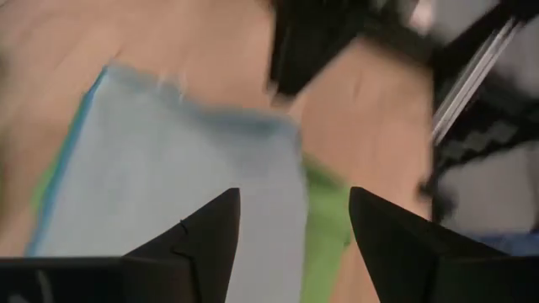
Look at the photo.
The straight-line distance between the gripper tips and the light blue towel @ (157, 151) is 16.9 centimetres.
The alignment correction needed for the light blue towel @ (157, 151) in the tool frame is 11.0 centimetres to the left and 2.4 centimetres down.
